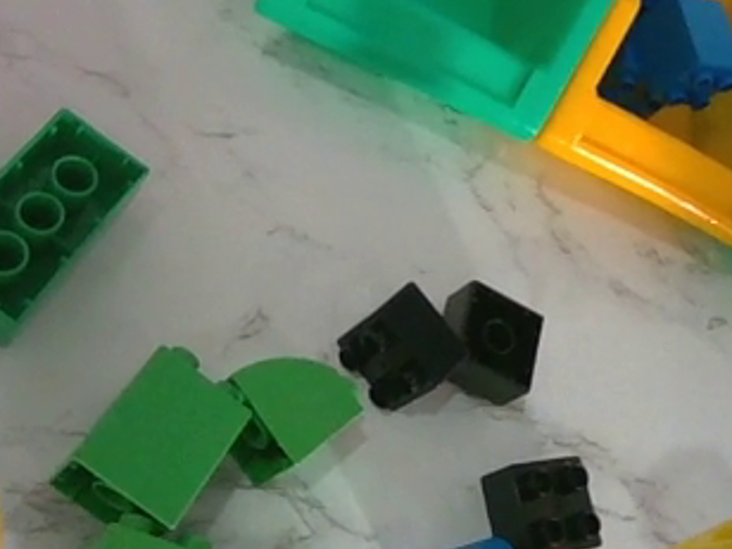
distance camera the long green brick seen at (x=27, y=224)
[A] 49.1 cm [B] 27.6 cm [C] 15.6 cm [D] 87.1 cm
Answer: [B]
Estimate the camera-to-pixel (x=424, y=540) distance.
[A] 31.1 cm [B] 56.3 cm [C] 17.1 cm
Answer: [A]
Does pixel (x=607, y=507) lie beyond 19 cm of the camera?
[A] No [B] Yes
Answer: [B]
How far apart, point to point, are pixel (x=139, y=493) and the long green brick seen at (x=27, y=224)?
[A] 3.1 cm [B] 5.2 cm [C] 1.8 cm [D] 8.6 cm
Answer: [D]
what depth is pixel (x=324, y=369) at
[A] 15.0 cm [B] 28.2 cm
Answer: [B]
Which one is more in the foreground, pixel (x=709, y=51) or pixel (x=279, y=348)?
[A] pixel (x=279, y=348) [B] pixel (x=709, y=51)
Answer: [A]
